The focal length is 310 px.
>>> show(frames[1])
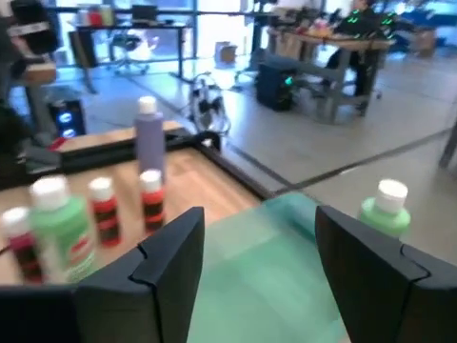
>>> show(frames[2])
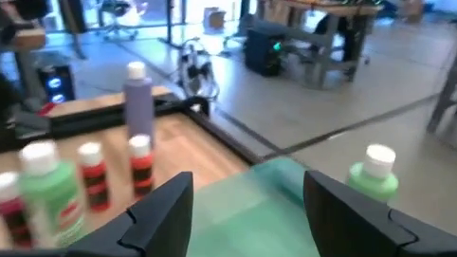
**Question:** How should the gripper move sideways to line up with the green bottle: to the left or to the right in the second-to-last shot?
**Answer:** Right.

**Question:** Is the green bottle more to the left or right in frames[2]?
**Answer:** Right.

